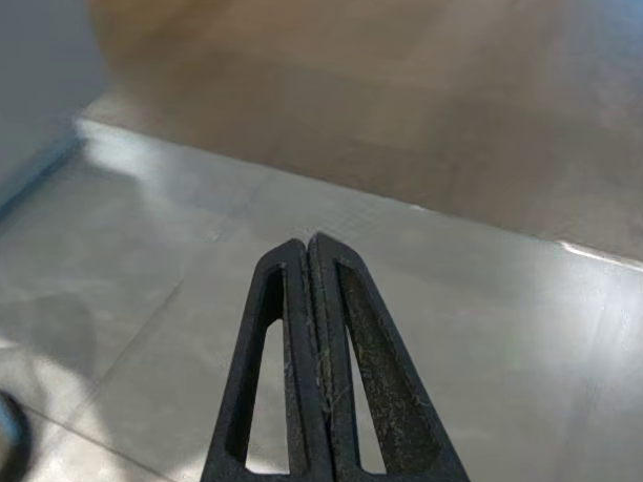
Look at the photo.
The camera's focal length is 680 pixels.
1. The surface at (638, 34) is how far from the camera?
144.5 cm from the camera.
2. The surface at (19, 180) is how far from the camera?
115.0 cm from the camera.
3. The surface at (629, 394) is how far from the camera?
86.3 cm from the camera.
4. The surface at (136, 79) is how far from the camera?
144.6 cm from the camera.
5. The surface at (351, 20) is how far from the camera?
155.8 cm from the camera.
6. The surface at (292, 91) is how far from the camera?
138.0 cm from the camera.
